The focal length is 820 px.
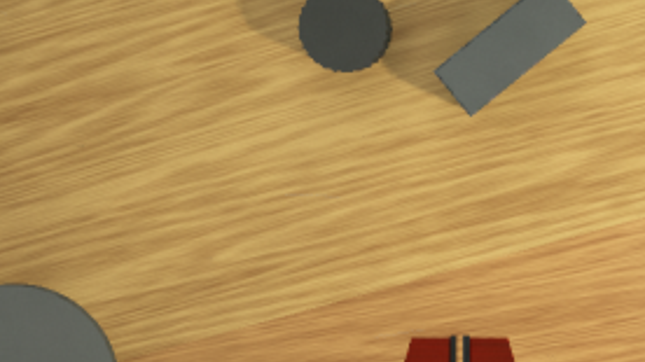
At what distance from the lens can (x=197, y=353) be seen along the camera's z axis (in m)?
0.43

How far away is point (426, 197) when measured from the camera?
15.60 inches

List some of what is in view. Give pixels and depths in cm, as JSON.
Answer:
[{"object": "block", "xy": [510, 47], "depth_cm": 34.7}, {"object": "cap", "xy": [344, 29], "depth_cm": 36.6}]

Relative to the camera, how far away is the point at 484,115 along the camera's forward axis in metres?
0.39

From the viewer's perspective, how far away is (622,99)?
0.37m

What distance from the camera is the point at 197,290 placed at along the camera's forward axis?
424mm

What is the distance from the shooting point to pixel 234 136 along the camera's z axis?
16.09 inches
